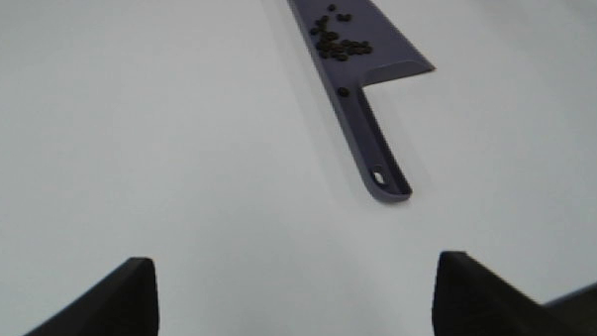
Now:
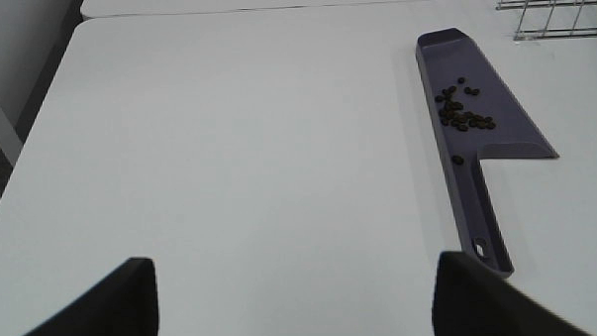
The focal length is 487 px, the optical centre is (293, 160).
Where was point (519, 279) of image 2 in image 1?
[419, 198]
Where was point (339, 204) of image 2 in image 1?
[234, 165]
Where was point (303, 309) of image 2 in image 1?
[218, 283]
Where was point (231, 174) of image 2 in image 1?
[109, 159]
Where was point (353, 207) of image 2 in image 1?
[249, 164]
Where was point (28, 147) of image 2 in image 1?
out of view
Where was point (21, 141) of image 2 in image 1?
out of view
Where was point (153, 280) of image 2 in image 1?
on the gripper
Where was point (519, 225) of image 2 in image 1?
[410, 144]
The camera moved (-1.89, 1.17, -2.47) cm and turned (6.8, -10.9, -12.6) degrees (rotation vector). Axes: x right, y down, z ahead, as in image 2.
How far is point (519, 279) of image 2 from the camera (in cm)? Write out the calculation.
In image 1: (419, 198)
Lens distortion: small
Corrected for the turn = (419, 198) rotated by (-6.8, 10.9, 12.6) degrees = (508, 302)
Disparity in y = 302 - 279 = 23 px
Pixels from centre = 302 - 160 = 142 px
Depth = (focal length * move down - pixels from centre * move ahead) / disparity = (487 * 1.17 - 142 * (-2.47)) / 23 = (569.79 - (-350.74)) / 23 = 920.53 / 23 = 40.0 cm
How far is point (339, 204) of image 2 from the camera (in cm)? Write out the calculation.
In image 1: (234, 165)
Lens distortion: small
Corrected for the turn = (234, 165) rotated by (-6.8, 10.9, 12.6) degrees = (320, 220)
Disparity in x = 320 - 339 = -19 px
Pixels from centre = 320 - 293 = 27 px
Depth = (focal length * move right - pixels from centre * move ahead) / disparity = (487 * (-1.89) - 27 * (-2.47)) / (-19) = (-920.43 - (-66.69)) / (-19) = -853.74 / (-19) = 44.9 cm
